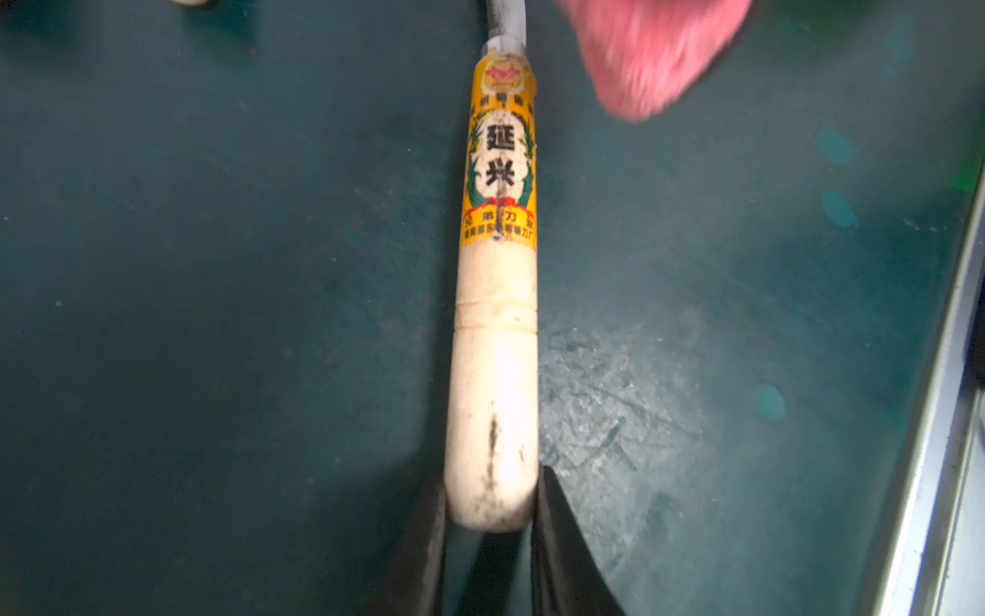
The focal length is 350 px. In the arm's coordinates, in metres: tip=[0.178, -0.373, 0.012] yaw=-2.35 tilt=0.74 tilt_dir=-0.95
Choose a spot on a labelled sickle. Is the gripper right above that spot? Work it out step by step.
Labelled sickle: pixel (496, 319)
Where the gripper would land: (488, 493)
Offset right in the image ≈ -0.002 m
Offset up in the image ≈ 0.042 m
Image right, in the arm's axes = (cos(yaw), sin(yaw)) = (cos(-2.35), sin(-2.35)) = (-0.703, -0.711)
Image up, in the arm's axes = (-sin(yaw), cos(yaw)) = (0.711, -0.703)
Move = offset right × image right + offset up × image up = -0.002 × (-0.703, -0.711) + 0.042 × (0.711, -0.703) = (0.031, -0.028) m
Goal = tip + move = (0.178, -0.373) + (0.031, -0.028) = (0.209, -0.401) m
Length of the move = √(0.031² + (-0.028)²) = 0.042 m
Lined up (within 0.02 m)? 0.042 ≥ 0.02, so no
